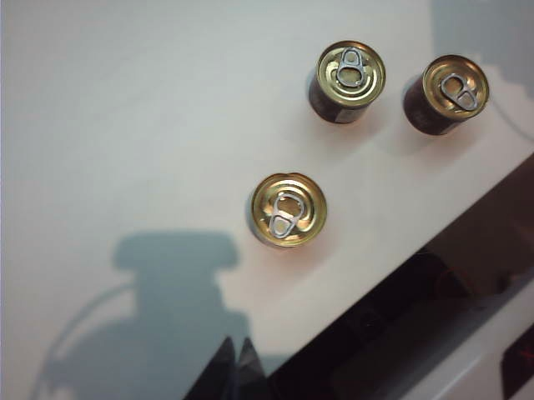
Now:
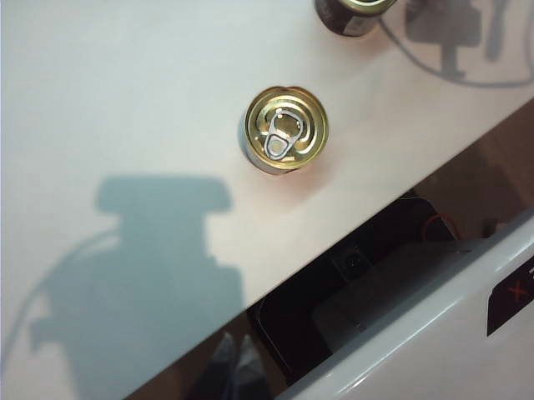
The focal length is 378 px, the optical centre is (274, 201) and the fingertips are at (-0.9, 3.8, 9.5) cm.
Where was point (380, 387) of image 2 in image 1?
out of view
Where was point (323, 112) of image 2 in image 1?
[321, 195]
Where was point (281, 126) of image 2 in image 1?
[284, 207]
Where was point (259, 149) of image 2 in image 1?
[264, 230]
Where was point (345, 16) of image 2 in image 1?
[335, 109]
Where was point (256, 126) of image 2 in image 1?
[261, 208]
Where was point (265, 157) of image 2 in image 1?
[271, 236]
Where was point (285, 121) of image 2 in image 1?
[287, 203]
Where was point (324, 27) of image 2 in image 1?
[317, 115]
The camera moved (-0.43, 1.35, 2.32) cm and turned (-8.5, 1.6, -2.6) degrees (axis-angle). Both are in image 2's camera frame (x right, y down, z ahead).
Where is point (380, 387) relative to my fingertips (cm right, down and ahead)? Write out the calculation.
Match in image 1: out of view, so can't triangulate
Depth by eye ≈ 27.9 cm
Right of the camera = (x - centre x) · depth / focal length = (380 - 274) · 27.9 / 378 = 7.8 cm
Down from the camera = (y - centre y) · depth / focal length = (387 - 201) · 27.9 / 378 = 13.7 cm
From the fingertips = (right, down, depth) - fingertips = (7.8, 13.7, 27.9) - (-0.9, 3.8, 9.5) = (8.7, 9.9, 18.4) cm
Would closing now pinch that exact spot? no
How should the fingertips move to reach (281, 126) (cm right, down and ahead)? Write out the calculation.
Match in image 1: (284, 207)
Lens distortion: small
With the camera's turn undone = (284, 207) rotated by (8.5, -1.6, 2.6) degrees = (274, 151)
Disparity in y = 151 - 126 = 25 px
Pixels from centre = 151 - 201 = -50 px
Depth = (focal length · move down - pixels from centre · move ahead) / disparity = (378 · 1.35 - (-50) · 2.32) / 25 = (510.3 - (-116)) / 25 = 626.3 / 25 = 25.1 cm
Right of the camera = (x - centre x) · depth / focal length = (281 - 274) · 25.1 / 378 = 0.5 cm
Down from the camera = (y - centre y) · depth / focal length = (126 - 201) · 25.1 / 378 = -5.0 cm
From the fingertips = (right, down, depth) - fingertips = (0.5, -5.0, 25.1) - (-0.9, 3.8, 9.5) = (1.4, -8.8, 15.6) cm
Would closing now pinch that exact spot? no
